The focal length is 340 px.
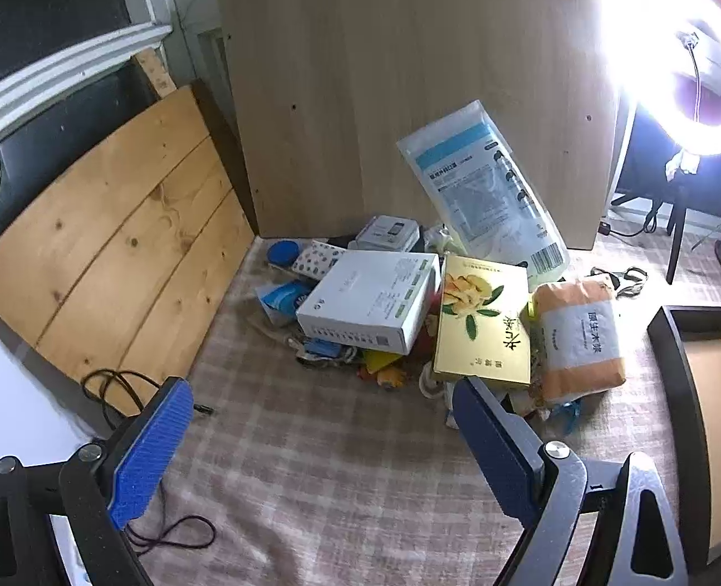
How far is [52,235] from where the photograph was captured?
199 millimetres

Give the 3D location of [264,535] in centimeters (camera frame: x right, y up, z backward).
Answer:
(-7.7, -21.4, -23.8)

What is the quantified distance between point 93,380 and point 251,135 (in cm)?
33.3

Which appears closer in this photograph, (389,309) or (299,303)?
(389,309)

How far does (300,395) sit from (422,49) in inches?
15.76

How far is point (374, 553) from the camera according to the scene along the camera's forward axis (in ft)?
0.741

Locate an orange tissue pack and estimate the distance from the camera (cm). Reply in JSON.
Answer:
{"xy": [579, 333], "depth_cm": 26.1}

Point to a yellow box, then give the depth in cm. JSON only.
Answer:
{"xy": [482, 322], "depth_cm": 28.9}

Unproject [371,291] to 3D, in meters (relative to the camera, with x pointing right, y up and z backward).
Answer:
(0.011, 0.001, -0.331)

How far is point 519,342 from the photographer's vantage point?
279 millimetres

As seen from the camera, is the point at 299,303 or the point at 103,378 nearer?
the point at 103,378

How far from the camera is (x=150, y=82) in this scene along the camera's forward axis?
0.309 m

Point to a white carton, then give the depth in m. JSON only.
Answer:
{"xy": [372, 299], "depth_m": 0.320}

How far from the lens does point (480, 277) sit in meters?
0.312

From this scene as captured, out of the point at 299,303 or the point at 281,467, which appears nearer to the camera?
the point at 281,467

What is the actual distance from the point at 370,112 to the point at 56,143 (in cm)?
36.4

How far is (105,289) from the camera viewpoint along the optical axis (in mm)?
253

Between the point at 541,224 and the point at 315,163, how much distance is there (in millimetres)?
279

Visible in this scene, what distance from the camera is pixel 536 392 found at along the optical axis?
0.278 m

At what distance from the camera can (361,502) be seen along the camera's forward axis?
259 millimetres
